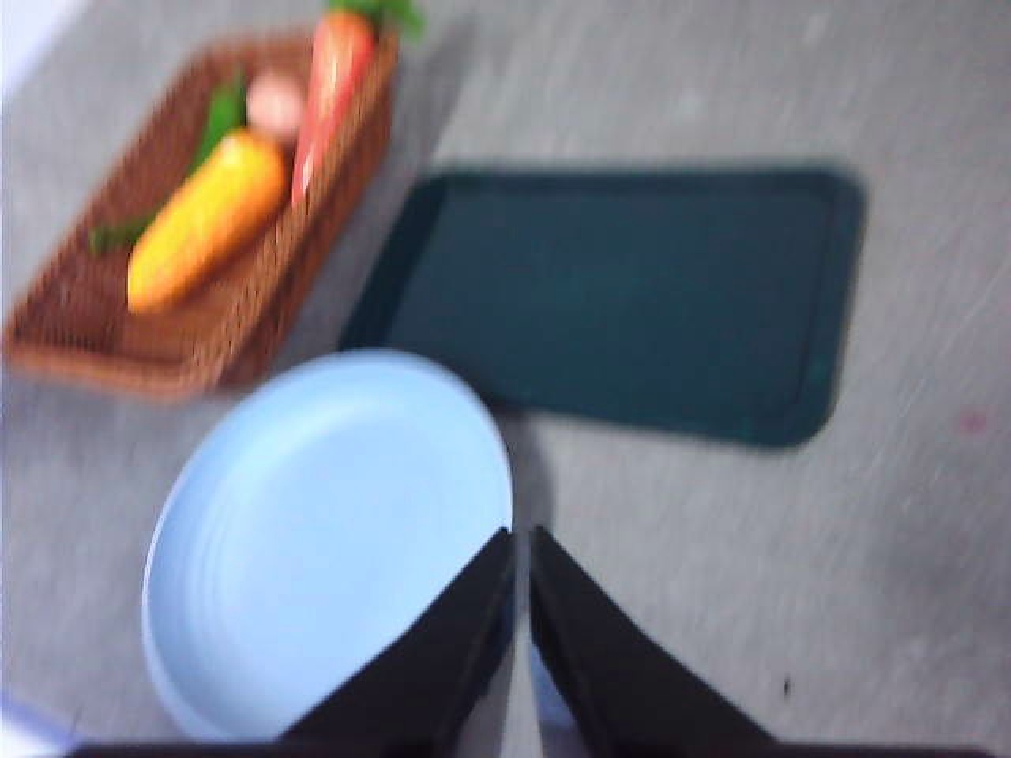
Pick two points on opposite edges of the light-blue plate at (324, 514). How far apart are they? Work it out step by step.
Real size ≈ 20.4 cm
Opposite edges: (154, 683), (460, 381)
Apparent size = sqrt((460 - 154)^2 + (683 - 381)^2) = 430 px
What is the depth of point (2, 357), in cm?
44.0
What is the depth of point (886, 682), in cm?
25.8
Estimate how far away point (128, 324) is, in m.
0.496
